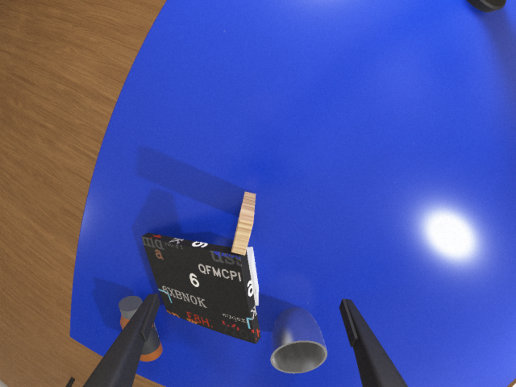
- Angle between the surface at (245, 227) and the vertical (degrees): 90 degrees
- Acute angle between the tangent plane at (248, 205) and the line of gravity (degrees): 0 degrees
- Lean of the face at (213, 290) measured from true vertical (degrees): 65 degrees
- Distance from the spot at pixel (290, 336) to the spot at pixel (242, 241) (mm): 126 mm
